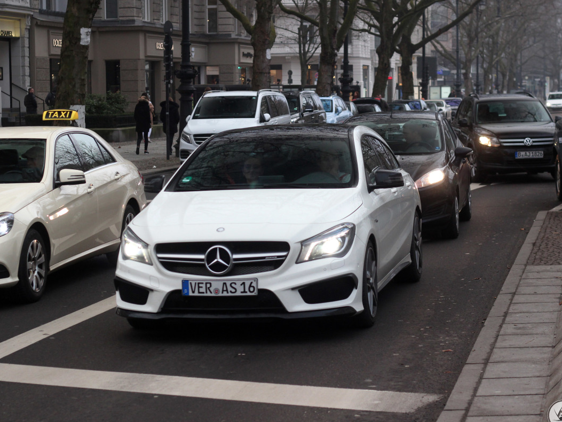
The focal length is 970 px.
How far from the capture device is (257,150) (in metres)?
7.83

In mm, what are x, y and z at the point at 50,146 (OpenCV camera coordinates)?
(-2147, -605, 9092)

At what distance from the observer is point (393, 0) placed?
49.8 m

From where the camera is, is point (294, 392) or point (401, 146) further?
point (401, 146)

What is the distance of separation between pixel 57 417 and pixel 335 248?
7.35 feet

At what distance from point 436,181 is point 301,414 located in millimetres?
6809

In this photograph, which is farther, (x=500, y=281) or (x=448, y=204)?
(x=448, y=204)

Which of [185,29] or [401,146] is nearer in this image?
[401,146]

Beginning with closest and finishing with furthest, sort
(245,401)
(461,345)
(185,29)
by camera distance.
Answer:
(245,401)
(461,345)
(185,29)

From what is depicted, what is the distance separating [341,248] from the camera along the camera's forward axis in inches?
257

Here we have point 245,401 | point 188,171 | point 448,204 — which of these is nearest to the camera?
point 245,401

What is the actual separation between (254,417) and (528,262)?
515 centimetres

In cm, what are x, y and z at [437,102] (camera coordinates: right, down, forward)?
(874, -602, 5416)

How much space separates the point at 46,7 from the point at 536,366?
41.0 m

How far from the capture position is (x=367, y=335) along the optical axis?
22.6 feet

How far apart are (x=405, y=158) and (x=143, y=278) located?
6.23 meters

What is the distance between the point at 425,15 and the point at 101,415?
63.0 m

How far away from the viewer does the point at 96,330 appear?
23.6ft

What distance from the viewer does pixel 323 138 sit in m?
7.93

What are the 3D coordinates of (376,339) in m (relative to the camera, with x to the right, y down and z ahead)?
(0.66, 0.89, 6.77)

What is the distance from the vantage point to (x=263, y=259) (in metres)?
6.35

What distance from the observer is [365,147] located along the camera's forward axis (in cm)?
817

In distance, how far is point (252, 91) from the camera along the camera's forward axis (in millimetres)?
23991
